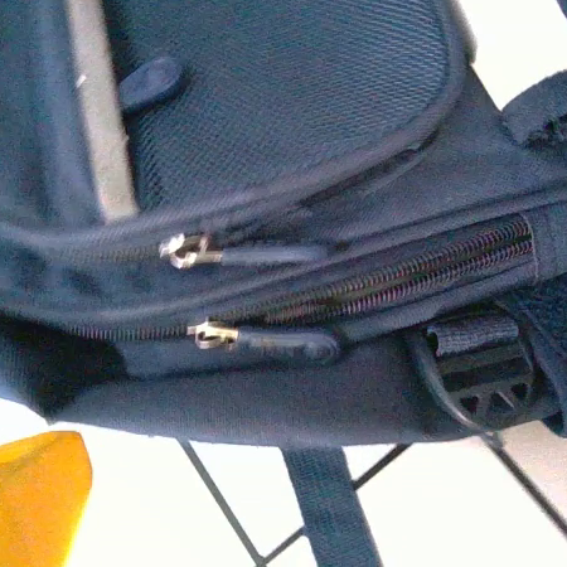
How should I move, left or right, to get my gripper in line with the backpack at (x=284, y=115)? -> left
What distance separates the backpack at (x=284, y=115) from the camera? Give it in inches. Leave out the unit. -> 5.6
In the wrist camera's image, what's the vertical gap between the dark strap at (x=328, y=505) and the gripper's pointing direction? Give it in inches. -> 3.8 down
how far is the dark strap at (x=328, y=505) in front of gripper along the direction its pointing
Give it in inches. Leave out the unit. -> 2.6
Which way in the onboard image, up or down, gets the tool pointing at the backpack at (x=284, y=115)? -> up
